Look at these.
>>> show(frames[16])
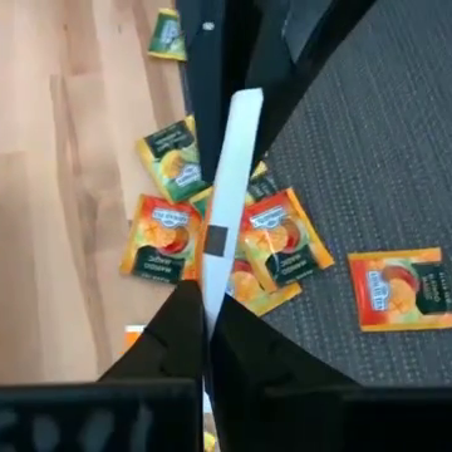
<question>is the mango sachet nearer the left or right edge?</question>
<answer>right</answer>
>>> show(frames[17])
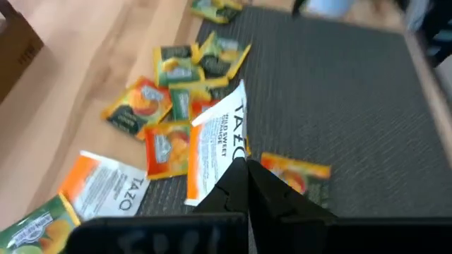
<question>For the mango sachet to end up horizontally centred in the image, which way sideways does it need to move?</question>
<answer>right</answer>
